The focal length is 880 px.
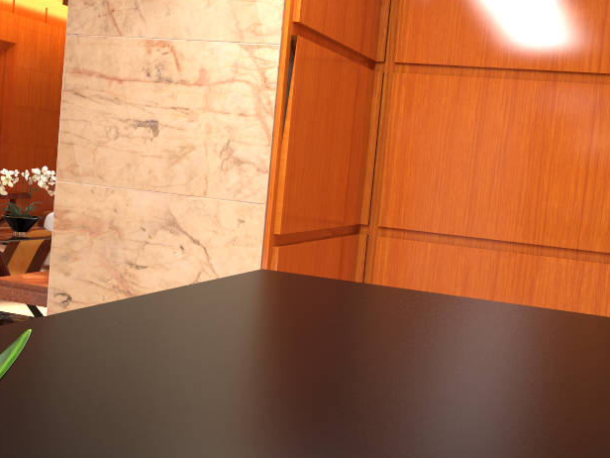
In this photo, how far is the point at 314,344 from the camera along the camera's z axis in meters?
1.12

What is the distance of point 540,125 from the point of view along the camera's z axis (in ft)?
13.2

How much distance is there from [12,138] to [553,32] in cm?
1120

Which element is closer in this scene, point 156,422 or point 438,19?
point 156,422

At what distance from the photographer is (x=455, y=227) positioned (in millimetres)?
4181

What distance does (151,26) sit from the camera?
3439mm

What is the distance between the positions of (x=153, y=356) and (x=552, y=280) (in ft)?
10.9

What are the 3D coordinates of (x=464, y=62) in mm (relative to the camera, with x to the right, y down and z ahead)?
(756, -784, 4132)

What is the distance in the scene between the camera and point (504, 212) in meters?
4.10

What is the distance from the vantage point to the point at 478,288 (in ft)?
13.6

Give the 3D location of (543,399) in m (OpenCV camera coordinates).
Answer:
(0.26, 0.18, 0.95)

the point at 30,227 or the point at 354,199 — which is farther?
the point at 30,227

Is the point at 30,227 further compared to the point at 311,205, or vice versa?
the point at 30,227

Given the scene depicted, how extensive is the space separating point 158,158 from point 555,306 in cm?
193

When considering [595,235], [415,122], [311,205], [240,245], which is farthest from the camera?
[415,122]

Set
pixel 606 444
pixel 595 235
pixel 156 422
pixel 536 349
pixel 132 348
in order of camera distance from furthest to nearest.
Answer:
pixel 595 235 → pixel 536 349 → pixel 132 348 → pixel 606 444 → pixel 156 422

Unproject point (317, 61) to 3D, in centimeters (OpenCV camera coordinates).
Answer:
(5, -67, 351)

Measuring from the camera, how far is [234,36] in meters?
3.32

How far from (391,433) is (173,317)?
51 centimetres

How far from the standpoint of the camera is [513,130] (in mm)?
4068

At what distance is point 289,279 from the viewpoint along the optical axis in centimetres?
171

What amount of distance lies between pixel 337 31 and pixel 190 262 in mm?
1153

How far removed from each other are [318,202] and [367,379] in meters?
2.76
